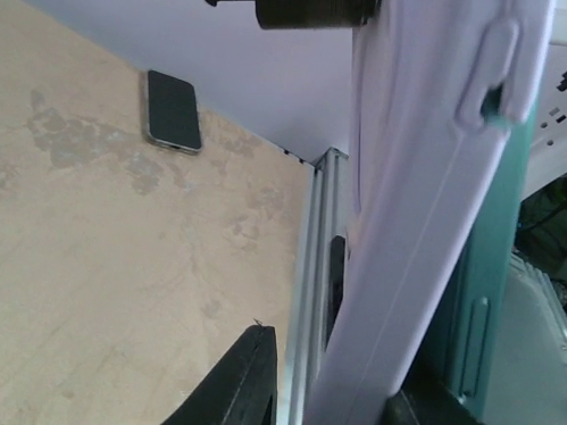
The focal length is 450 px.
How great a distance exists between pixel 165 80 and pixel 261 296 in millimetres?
350

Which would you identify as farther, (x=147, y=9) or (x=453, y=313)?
(x=147, y=9)

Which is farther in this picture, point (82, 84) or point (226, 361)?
point (82, 84)

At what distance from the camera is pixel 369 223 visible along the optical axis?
0.057m

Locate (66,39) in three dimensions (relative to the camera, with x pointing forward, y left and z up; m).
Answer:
(0.598, 0.289, 0.231)

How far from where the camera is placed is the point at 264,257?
53.6cm

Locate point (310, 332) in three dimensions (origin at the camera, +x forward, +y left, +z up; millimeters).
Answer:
(500, -31, -133)

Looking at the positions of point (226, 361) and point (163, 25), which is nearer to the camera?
point (226, 361)

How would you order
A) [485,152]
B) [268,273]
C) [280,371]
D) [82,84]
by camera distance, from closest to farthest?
1. [485,152]
2. [280,371]
3. [268,273]
4. [82,84]

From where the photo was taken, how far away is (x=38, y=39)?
567 mm

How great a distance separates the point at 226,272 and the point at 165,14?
0.413m

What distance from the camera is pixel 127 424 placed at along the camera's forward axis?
13.63 inches

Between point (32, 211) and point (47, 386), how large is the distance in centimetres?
16.0

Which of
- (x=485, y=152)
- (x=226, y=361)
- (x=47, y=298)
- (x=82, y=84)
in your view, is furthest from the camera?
(x=82, y=84)

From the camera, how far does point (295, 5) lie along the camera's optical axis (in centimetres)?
12.6

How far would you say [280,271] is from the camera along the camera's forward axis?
0.536m

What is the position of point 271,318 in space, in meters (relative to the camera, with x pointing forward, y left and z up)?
(0.483, 0.013, -0.113)

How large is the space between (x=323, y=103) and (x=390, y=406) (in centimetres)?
70.5

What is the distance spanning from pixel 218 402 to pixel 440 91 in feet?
0.164

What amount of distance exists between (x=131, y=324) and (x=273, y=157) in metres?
0.359

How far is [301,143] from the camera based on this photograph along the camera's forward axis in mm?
790

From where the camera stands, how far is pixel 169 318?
0.420m

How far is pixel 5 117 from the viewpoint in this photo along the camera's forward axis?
0.464 metres
